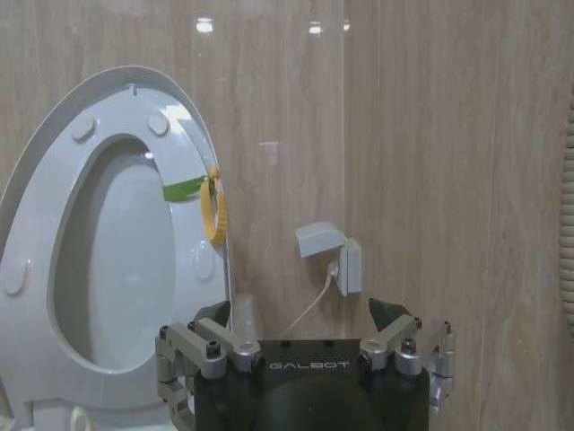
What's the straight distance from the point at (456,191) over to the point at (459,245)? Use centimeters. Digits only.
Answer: 5
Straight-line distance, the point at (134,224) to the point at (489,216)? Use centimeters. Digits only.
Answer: 54
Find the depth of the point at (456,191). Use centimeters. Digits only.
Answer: 37
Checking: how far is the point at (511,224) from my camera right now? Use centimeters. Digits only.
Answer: 29
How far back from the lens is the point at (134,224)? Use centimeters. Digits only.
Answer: 53
